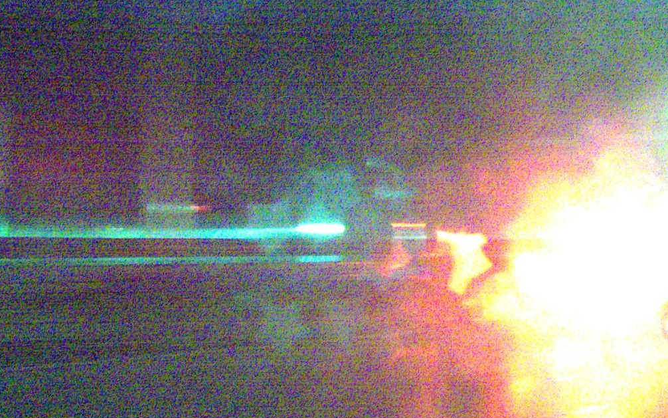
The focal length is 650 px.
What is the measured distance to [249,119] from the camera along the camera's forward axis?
32.0 meters

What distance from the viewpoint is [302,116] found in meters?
32.4

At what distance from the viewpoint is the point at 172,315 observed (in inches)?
335

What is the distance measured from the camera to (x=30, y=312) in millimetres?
7797

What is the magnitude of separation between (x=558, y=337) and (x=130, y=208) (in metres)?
21.1

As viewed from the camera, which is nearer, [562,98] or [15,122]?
[562,98]

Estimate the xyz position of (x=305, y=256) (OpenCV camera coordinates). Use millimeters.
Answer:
(-431, 694, 9927)

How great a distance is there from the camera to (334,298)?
32.5ft

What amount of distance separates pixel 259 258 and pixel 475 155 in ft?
140

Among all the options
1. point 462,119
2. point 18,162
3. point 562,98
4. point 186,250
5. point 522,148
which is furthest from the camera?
point 522,148

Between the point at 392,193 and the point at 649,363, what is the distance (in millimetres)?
27134

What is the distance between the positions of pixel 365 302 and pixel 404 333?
81.6 inches

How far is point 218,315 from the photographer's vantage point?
345 inches

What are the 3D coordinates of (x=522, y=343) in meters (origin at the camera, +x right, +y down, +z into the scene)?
(2.13, 1.46, 7.35)

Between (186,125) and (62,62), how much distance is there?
720 centimetres

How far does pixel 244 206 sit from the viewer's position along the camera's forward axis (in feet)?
93.3

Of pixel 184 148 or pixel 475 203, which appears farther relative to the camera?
pixel 475 203

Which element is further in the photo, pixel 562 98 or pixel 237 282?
pixel 562 98

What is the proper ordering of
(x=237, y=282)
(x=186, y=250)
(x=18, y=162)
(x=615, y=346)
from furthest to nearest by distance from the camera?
(x=18, y=162)
(x=186, y=250)
(x=237, y=282)
(x=615, y=346)

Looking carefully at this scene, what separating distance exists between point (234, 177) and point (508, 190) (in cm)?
2785

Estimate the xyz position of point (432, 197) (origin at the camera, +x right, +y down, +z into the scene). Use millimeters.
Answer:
(5089, -584, 33651)

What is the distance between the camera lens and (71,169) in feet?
81.8

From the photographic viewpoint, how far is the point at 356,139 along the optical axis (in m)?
36.5
